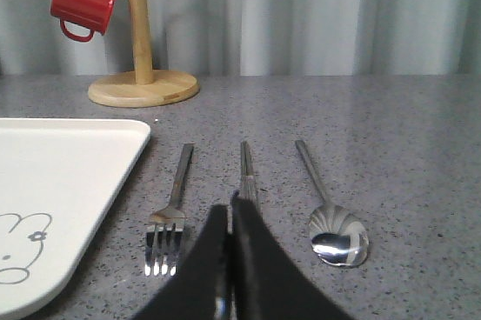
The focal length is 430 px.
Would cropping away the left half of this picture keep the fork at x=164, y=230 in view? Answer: no
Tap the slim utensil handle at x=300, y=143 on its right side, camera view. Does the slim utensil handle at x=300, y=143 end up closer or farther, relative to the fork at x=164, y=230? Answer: closer
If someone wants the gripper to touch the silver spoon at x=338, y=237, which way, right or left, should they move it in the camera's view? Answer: right
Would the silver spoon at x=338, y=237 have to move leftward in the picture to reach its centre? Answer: yes
